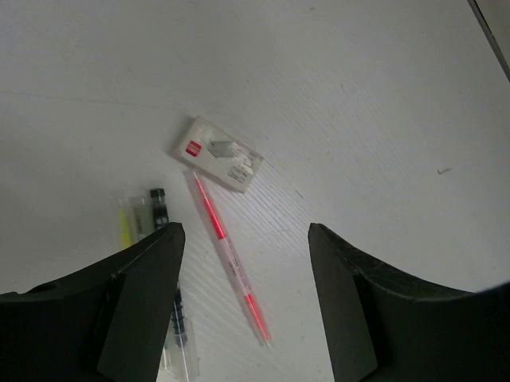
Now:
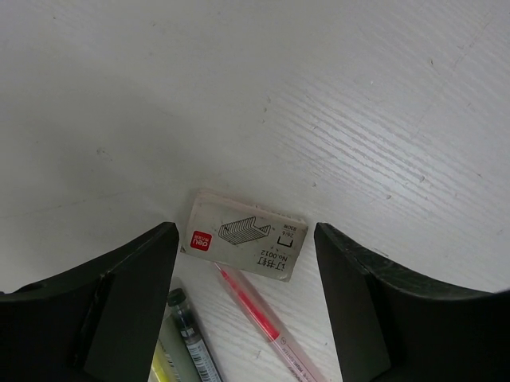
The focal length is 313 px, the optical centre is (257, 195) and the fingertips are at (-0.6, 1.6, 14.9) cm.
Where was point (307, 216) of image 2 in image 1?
[262, 153]
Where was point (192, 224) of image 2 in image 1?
[190, 135]
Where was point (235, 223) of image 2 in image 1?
[219, 142]
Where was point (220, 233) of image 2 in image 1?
[207, 147]
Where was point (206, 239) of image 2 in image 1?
[197, 149]
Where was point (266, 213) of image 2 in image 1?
[239, 141]
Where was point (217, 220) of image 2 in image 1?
[208, 137]
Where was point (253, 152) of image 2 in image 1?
[235, 104]
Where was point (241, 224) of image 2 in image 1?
[223, 144]
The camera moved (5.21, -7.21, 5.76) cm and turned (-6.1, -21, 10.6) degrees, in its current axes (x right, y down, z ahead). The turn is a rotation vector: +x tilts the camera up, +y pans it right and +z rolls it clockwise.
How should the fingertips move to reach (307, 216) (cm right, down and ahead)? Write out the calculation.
Match in image 1: (262, 153)
Lens distortion: small
With the camera's turn undone = (262, 153) rotated by (6.1, 21, -10.6) degrees = (371, 102)
Disparity in y = 102 - 216 = -114 px
Pixels from centre = 102 - 195 = -93 px
Depth = (focal length × move down - pixels from centre × move ahead) / disparity = (313 × (-7.21) - (-93) × 5.76) / (-114) = (-2256.73 - (-535.68)) / (-114) = -1721.05 / (-114) = 15.1 cm
Right of the camera = (x - centre x) × depth / focal length = (307 - 257) × 15.1 / 313 = 2.4 cm
Down from the camera = (y - centre y) × depth / focal length = (216 - 195) × 15.1 / 313 = 1.0 cm
From the fingertips = (right, down, depth) - fingertips = (2.4, 1.0, 15.1) - (-0.6, 1.6, 14.9) = (3.0, -0.6, 0.2) cm
Between the fingers? maybe
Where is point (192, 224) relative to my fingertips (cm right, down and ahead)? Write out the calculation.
Match in image 1: (190, 135)
Lens distortion: small
With the camera's turn undone = (190, 135) rotated by (6.1, 21, -10.6) degrees = (292, 104)
Disparity in y = 104 - 224 = -120 px
Pixels from centre = 104 - 195 = -91 px
Depth = (focal length × move down - pixels from centre × move ahead) / disparity = (313 × (-7.21) - (-91) × 5.76) / (-120) = (-2256.73 - (-524.16)) / (-120) = -1732.57 / (-120) = 14.4 cm
Right of the camera = (x - centre x) × depth / focal length = (192 - 257) × 14.4 / 313 = -3.0 cm
Down from the camera = (y - centre y) × depth / focal length = (224 - 195) × 14.4 / 313 = 1.3 cm
From the fingertips = (right, down, depth) - fingertips = (-3.0, 1.3, 14.4) - (-0.6, 1.6, 14.9) = (-2.4, -0.3, -0.5) cm
Between the fingers? maybe
